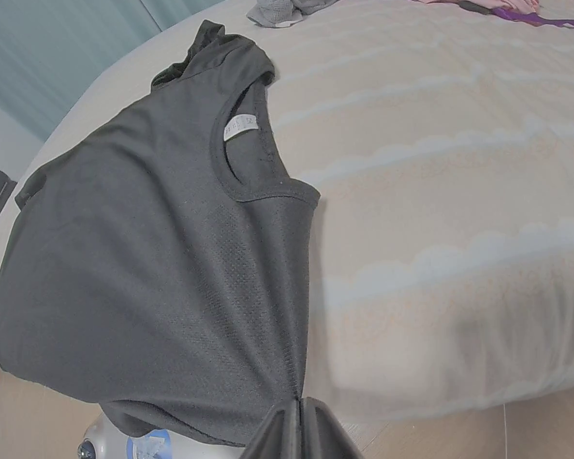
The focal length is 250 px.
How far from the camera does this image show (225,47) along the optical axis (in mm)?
330

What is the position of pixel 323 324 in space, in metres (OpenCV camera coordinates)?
(0.017, 0.044, 0.111)

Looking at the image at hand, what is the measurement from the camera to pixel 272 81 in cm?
24.8

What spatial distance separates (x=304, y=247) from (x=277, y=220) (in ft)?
0.068

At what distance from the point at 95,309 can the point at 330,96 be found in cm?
26.0

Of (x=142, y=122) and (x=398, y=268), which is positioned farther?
(x=142, y=122)

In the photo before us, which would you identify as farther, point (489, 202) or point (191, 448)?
point (191, 448)

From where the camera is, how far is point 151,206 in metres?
0.188

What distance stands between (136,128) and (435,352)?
14.33 inches

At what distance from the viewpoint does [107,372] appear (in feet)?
0.449

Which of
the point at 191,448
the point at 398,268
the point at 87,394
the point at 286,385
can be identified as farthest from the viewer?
the point at 191,448

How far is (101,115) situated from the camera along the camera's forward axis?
471 millimetres

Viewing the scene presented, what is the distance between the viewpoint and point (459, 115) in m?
0.151

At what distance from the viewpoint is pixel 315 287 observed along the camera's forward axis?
0.390ft

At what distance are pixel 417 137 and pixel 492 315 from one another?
11.6 centimetres

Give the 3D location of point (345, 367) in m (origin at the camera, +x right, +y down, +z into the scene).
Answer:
(0.027, 0.062, 0.101)

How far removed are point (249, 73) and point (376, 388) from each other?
29.5cm

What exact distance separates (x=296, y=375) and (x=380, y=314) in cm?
4.6

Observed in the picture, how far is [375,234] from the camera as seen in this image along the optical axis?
12.5cm

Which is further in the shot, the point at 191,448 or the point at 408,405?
the point at 191,448

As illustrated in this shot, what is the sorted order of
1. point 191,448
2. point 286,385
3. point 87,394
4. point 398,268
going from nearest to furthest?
point 286,385 → point 398,268 → point 87,394 → point 191,448

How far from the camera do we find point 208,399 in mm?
109

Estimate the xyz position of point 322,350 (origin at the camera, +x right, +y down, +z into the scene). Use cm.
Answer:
(1.7, 5.6, 10.6)
